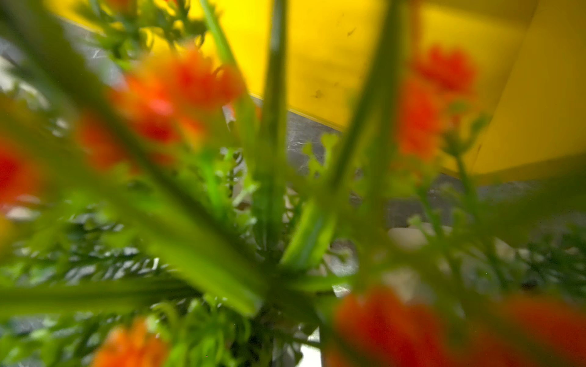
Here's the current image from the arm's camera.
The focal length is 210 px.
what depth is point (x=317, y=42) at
16.8 cm
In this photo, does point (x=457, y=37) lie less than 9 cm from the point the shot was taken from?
No
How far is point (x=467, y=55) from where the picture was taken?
14.2 cm
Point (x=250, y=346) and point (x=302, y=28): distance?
19.8 cm
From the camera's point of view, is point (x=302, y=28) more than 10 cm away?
Yes
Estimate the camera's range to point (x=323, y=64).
16.5 cm
